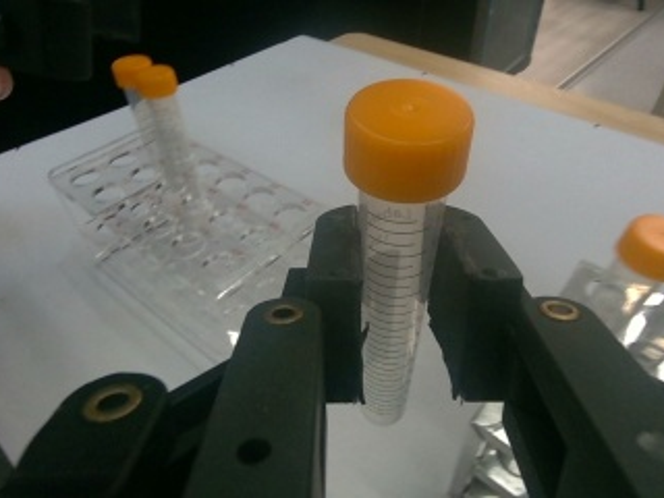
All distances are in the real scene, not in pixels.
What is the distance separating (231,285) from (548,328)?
0.16 m

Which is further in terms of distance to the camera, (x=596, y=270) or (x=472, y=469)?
(x=596, y=270)

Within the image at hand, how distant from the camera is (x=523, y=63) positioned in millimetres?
1970

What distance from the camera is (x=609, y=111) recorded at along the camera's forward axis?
1.553 feet

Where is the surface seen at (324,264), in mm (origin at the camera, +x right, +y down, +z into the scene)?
(-1, 3, 77)

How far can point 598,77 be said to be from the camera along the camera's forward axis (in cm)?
207.6

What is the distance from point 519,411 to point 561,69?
253.6 centimetres

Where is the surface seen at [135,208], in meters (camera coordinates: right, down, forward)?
(-0.106, -0.022, 0.251)

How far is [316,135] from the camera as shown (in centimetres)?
42.6

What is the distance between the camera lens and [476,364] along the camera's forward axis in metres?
0.08

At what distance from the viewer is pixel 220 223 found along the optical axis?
0.24 m

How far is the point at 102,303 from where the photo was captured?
11.49 inches

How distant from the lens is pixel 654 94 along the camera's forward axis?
1940 mm

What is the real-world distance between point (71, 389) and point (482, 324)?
0.25 metres

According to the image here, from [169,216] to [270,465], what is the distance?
0.22m

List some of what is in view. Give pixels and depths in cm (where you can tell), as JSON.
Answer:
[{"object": "clear rack", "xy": [183, 239]}, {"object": "tube", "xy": [401, 258], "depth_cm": 7.8}]

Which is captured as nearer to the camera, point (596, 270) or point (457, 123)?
point (457, 123)

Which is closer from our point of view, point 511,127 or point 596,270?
point 596,270
